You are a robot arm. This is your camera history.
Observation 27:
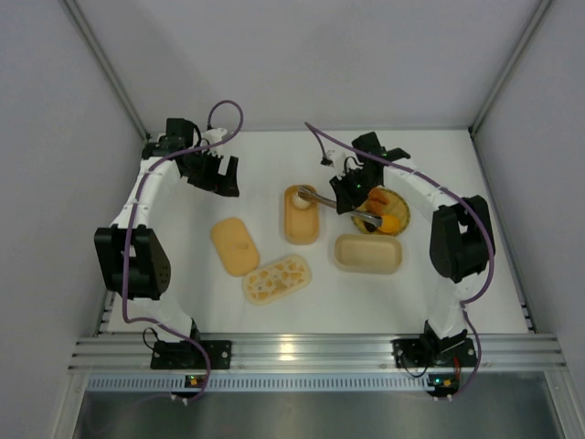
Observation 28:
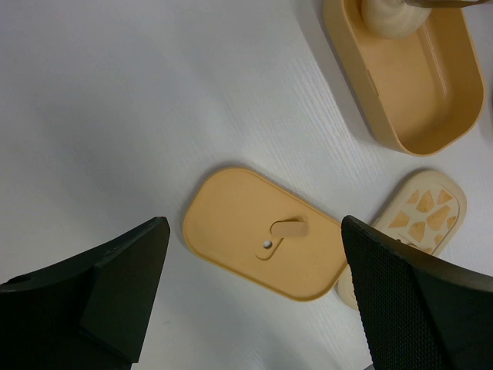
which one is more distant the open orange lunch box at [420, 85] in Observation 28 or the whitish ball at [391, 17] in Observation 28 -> The open orange lunch box.
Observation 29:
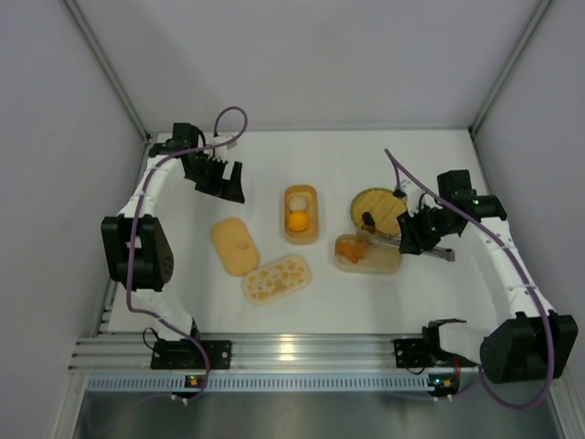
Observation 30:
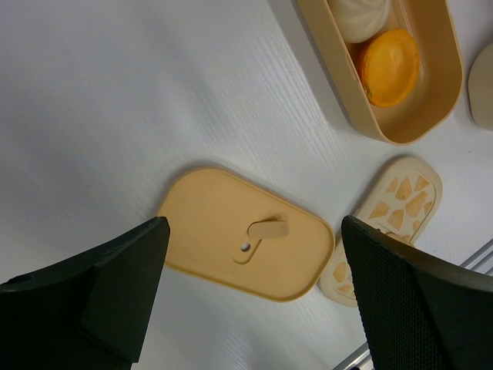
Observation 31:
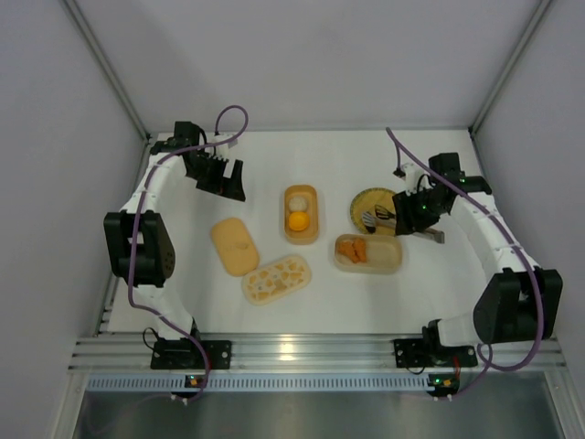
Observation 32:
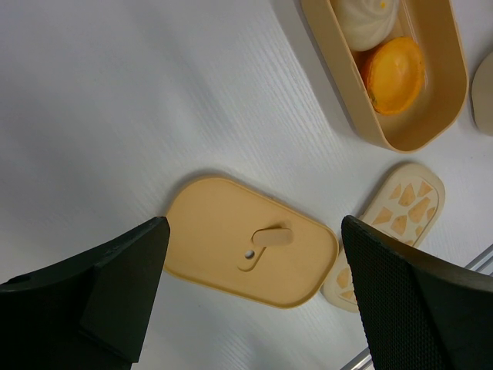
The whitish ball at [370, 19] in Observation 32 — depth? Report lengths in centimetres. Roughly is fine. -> About 23cm.
